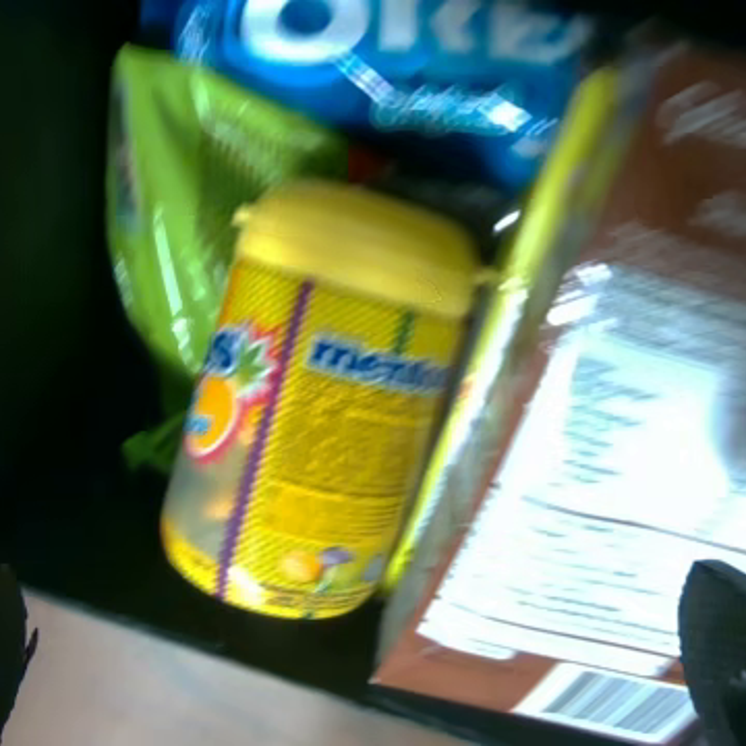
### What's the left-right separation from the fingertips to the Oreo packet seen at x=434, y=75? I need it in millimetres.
right: 19 millimetres

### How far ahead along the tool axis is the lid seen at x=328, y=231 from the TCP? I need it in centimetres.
6.2 centimetres

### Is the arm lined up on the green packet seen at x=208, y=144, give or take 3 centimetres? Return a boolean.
false

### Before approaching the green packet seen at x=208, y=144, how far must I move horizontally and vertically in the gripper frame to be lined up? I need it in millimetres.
left: 33 millimetres, then up: 54 millimetres

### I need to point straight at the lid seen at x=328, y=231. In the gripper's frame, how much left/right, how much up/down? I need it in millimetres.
left: 3 millimetres, then up: 40 millimetres

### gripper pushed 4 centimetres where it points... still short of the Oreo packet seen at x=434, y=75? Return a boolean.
true

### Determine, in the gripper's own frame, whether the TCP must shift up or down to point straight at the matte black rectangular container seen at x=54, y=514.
down

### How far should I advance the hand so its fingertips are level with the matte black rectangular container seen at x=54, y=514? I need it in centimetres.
8.6 centimetres

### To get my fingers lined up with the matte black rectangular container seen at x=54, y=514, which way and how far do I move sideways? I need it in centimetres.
left: 8.3 centimetres

